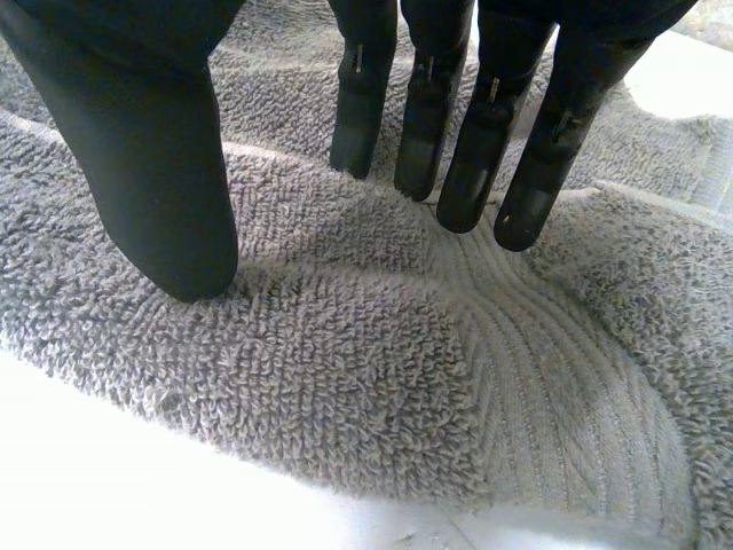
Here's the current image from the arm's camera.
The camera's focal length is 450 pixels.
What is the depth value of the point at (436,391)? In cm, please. 12.0 centimetres.
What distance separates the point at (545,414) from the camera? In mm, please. 121 millimetres.
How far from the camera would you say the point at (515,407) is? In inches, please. 4.8 inches.
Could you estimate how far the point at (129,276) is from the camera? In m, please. 0.128 metres.
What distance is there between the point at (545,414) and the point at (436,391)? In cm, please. 3.0 centimetres.
